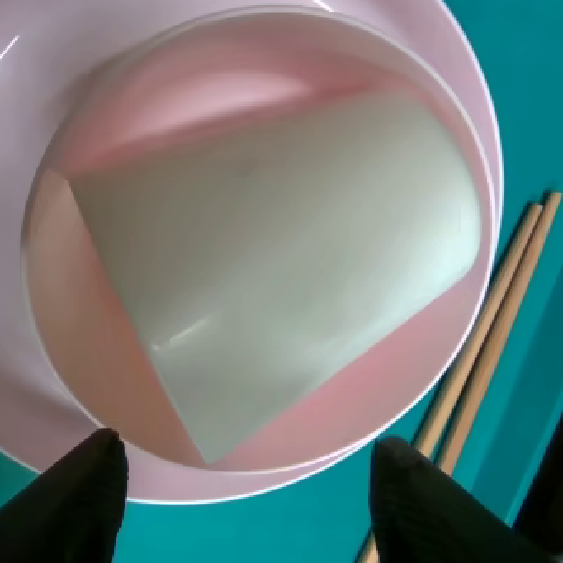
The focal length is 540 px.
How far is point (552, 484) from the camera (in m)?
0.239
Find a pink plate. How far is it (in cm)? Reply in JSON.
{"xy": [15, 32], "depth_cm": 14.1}
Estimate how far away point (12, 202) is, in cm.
15.7
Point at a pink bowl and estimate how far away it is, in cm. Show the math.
Position in the image: (251, 61)
Opposite edges: (152, 453), (365, 27)
Span in pixels = sqrt((365 - 152)^2 + (453 - 27)^2) = 476 px
Actual span ≈ 11.8 cm
Depth = focal length * actual span / span in pixels = 540 * 11.8 / 476 = 13.4 cm
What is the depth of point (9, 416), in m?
0.166
